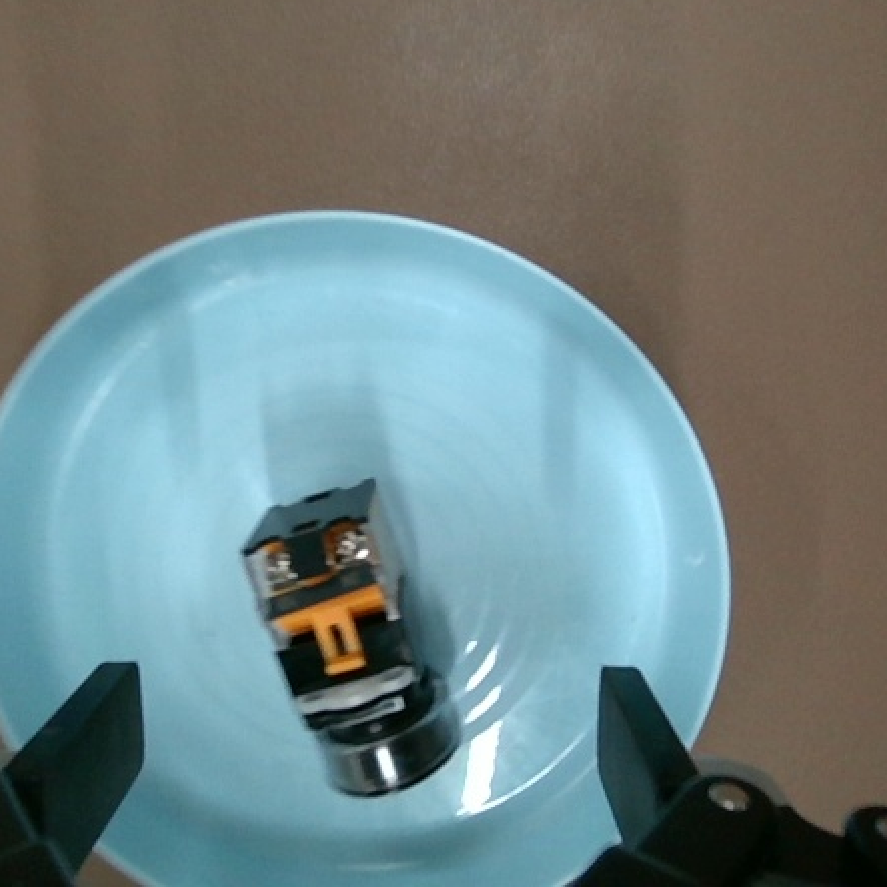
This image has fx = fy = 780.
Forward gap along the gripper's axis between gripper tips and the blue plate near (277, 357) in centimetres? 3.5 centimeters
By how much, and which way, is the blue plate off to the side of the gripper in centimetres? left 2.5 centimeters
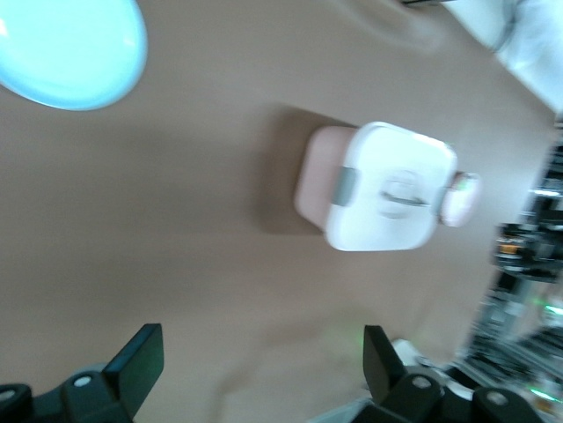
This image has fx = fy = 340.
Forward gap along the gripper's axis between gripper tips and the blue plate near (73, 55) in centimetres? 28.0 centimeters
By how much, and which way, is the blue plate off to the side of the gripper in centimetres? left 25.4 centimeters
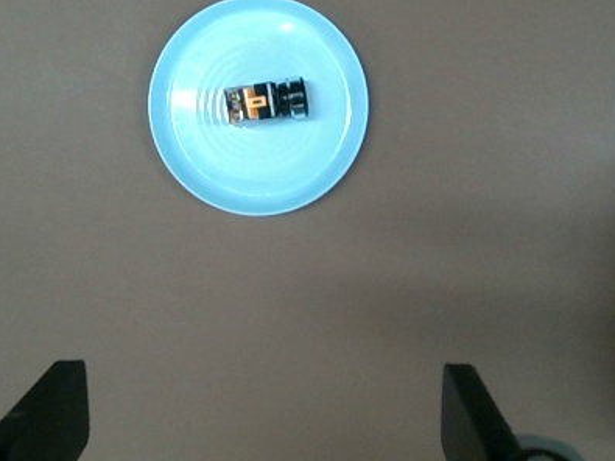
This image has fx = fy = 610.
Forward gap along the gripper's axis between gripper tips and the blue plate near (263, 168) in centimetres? 36.1 centimeters
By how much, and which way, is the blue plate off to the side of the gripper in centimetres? left 2.3 centimeters
